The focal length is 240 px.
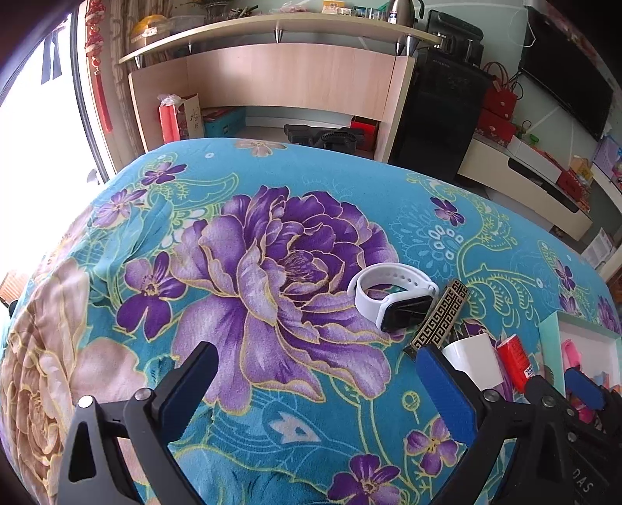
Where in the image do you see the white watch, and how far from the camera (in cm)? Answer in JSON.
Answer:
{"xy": [389, 295], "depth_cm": 14.5}

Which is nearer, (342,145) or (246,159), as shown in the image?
(246,159)

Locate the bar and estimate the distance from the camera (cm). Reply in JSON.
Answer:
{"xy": [439, 319], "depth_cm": 15.6}

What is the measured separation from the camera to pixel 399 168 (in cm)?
29.6

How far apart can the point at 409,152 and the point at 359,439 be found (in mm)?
1214

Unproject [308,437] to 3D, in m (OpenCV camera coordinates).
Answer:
(-0.004, 0.095, 0.115)

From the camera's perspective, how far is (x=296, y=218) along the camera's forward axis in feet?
0.71

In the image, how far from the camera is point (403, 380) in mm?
141

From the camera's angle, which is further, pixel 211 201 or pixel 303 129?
pixel 303 129

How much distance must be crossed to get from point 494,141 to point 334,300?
1.47m

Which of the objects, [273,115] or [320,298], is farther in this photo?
[273,115]

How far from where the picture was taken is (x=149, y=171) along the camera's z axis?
10.16 inches

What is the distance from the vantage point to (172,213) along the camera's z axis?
0.683 ft

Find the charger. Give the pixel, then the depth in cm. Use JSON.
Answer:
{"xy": [474, 357], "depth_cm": 12.9}

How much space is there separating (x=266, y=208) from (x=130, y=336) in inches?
6.63

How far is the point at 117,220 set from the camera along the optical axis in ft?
0.64

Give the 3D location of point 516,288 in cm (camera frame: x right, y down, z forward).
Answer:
(22.2, 1.6, 19.5)

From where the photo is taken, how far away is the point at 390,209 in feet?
0.77

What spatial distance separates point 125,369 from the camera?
12.0 centimetres

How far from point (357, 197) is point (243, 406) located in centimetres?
22.0
